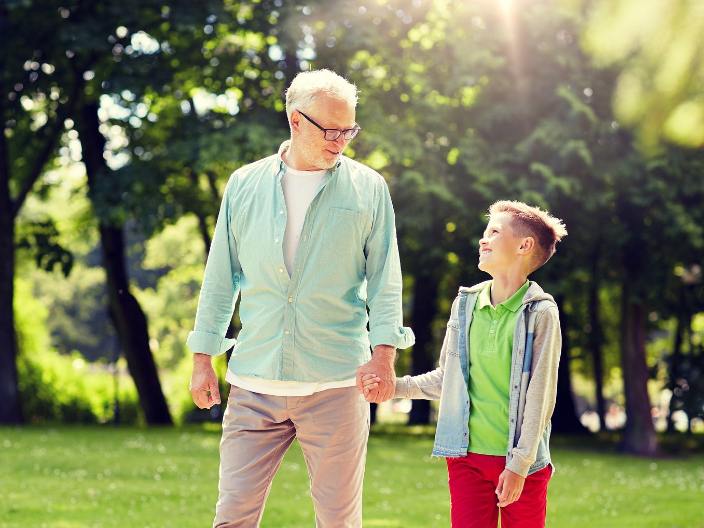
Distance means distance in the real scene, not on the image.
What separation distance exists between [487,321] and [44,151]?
56.4 ft

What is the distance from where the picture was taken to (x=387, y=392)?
369 cm

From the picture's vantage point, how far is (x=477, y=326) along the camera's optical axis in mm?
3916

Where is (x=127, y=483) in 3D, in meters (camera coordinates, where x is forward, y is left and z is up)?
(10.26, 2.42, -2.37)

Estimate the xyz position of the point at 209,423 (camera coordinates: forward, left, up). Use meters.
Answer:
(23.90, 3.60, -4.03)

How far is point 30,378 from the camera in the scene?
23224 mm

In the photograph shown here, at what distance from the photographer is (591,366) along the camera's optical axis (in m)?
30.1

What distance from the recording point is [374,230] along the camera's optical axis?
3.94m

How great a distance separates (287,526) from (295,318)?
4.42 metres

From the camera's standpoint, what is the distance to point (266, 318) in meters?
3.89

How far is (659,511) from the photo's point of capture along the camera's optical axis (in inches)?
373

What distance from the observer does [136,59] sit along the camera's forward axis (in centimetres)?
1670

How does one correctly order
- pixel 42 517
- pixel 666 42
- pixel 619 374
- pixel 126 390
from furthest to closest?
pixel 619 374, pixel 126 390, pixel 42 517, pixel 666 42

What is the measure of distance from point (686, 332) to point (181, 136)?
14107 mm

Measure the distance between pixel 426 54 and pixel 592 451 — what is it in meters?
8.15

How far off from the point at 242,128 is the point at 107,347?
46069 millimetres

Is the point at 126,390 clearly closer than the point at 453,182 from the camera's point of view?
No

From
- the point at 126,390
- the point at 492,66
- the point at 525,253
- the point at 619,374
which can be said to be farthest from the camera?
the point at 619,374

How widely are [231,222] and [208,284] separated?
0.28 metres

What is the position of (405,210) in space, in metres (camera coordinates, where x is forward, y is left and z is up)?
(16.18, -0.92, 0.92)

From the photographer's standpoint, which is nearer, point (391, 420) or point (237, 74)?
point (237, 74)

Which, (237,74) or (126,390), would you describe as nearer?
(237,74)

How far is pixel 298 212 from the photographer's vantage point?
3.91 metres
